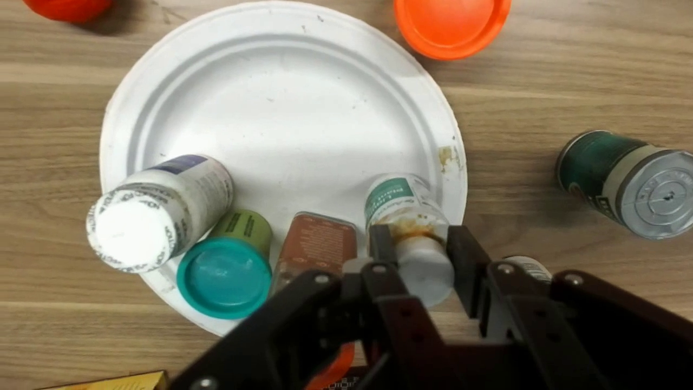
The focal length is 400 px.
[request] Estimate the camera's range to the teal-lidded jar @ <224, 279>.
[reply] 21.8cm
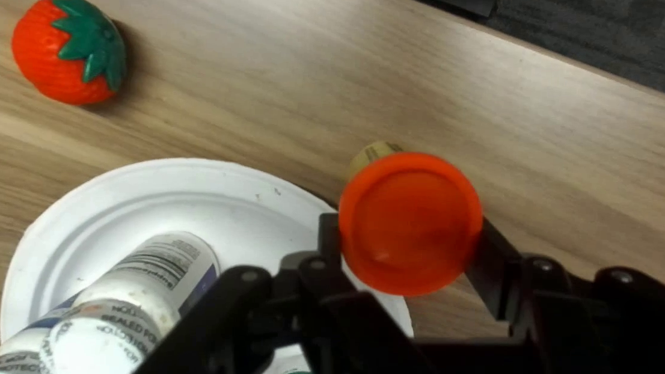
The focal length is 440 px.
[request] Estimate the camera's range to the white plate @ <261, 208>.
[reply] 21.4cm
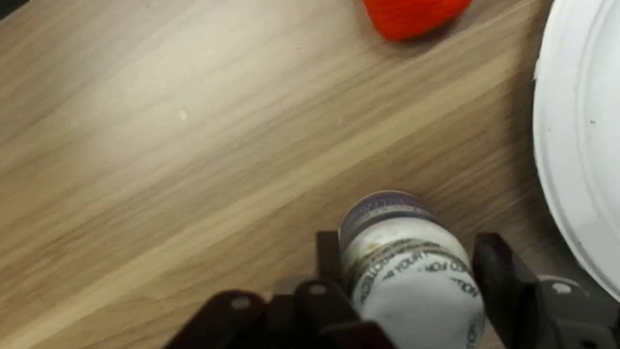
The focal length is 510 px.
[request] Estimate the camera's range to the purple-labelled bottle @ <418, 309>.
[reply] 13.8cm
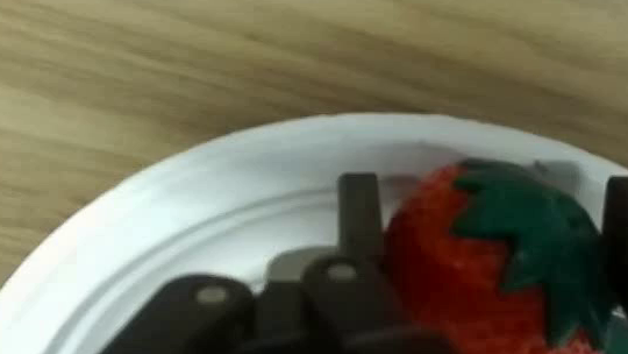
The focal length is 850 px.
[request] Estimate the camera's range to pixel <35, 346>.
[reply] 20.4cm
